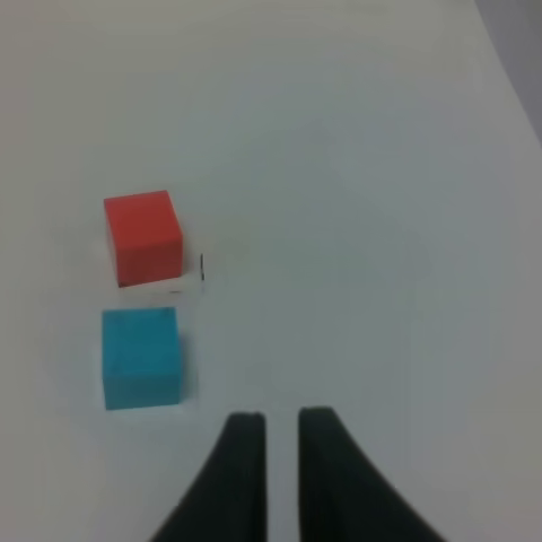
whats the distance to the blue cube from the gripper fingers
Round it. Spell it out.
Twenty-five centimetres
